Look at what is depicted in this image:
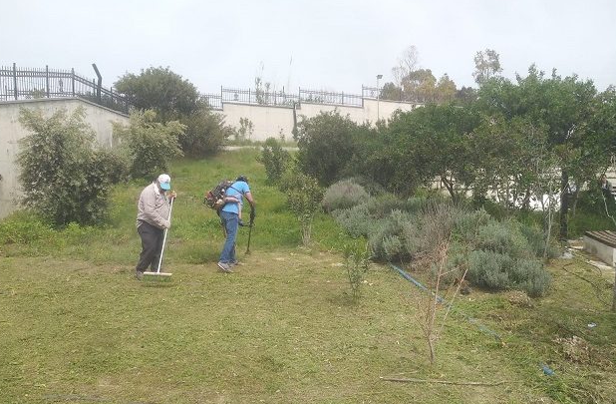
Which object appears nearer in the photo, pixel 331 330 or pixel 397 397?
pixel 397 397

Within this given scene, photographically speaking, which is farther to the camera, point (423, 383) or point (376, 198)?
point (376, 198)

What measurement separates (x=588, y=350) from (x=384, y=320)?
6.20 ft

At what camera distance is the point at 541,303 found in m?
6.36

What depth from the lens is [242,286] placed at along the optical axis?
6750 mm

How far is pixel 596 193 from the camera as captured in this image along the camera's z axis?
10.5 m

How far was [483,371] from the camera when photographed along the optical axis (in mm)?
4216

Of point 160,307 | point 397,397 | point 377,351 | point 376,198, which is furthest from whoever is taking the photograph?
point 376,198

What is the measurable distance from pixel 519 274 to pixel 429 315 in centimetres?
311

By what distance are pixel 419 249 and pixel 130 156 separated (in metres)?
6.88

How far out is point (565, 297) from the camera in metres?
6.66

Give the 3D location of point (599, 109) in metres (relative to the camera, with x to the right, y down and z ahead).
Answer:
(5.57, -1.77, 9.95)

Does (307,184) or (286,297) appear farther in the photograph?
(307,184)

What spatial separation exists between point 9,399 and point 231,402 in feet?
5.03

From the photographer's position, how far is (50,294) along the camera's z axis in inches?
244

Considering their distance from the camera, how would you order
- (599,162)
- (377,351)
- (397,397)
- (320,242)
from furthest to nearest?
(320,242) → (599,162) → (377,351) → (397,397)

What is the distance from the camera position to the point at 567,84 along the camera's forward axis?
1259 cm

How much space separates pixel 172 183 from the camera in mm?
17063

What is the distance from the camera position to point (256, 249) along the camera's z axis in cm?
930

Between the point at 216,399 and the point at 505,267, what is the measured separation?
497 centimetres

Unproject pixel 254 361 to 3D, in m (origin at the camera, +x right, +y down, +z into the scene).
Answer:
(-0.44, 1.32, 4.30)

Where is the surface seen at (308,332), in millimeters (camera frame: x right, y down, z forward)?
(5, 1269, 5033)

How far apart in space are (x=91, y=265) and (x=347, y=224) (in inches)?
202
